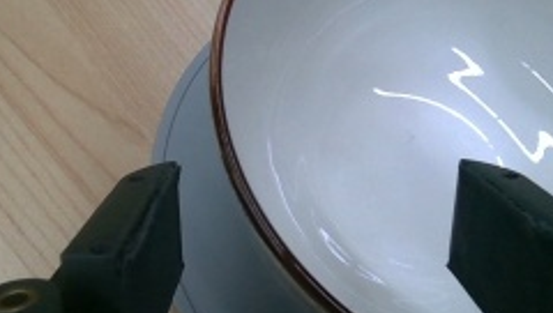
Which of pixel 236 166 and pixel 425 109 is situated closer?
pixel 236 166

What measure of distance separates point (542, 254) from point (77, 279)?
6.5 cm

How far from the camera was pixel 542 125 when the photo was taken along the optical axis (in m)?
0.144

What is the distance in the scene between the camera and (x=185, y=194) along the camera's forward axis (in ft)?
0.484

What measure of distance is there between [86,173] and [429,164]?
0.105m

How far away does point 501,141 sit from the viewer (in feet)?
0.499

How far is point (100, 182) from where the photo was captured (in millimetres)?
151

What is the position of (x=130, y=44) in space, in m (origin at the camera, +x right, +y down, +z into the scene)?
(-0.050, -0.038, 0.172)

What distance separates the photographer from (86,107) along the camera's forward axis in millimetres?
161

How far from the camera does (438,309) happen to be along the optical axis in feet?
0.447

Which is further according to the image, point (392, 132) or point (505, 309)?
point (392, 132)

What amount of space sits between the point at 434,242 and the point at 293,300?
0.145 feet

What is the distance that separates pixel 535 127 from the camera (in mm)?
146

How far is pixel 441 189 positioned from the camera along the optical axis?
152mm

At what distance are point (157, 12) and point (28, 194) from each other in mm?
76

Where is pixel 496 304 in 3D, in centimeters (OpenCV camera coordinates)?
(3.8, 2.5, 8.5)

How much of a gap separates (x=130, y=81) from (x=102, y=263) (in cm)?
11.1

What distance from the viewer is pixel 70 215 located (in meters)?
0.147

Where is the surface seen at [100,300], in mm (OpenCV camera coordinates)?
(-24, 19, 67)

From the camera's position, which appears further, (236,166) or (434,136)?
(434,136)

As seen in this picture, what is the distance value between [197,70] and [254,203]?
0.095 metres
